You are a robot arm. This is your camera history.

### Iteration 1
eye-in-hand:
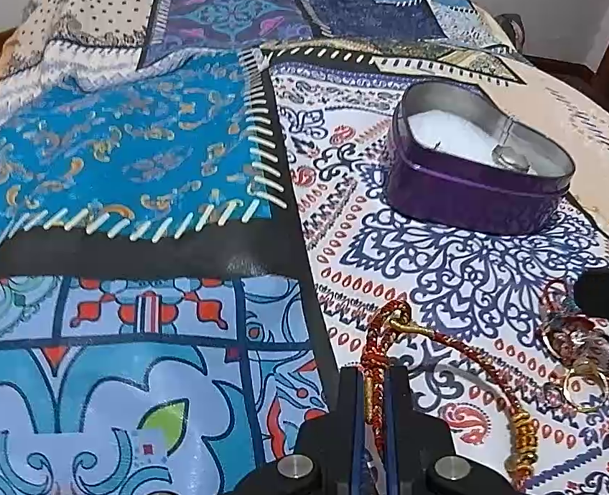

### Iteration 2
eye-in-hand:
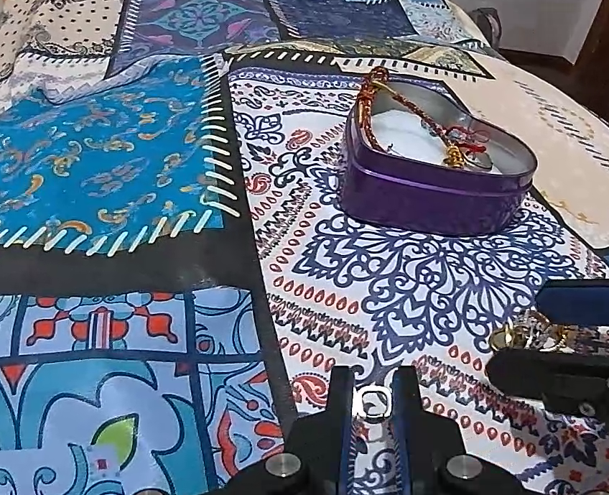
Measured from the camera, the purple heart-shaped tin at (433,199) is 0.18 meters away.
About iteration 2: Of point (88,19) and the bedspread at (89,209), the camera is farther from point (88,19).
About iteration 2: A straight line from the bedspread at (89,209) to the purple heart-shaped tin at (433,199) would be 0.16 meters long.
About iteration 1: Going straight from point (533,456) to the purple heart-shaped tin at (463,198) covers 0.11 meters.
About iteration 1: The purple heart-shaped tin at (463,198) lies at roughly 0.18 meters from the camera.
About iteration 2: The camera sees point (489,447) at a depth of 0.12 meters.
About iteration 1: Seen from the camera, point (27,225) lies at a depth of 0.17 meters.
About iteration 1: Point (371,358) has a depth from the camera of 0.13 meters.
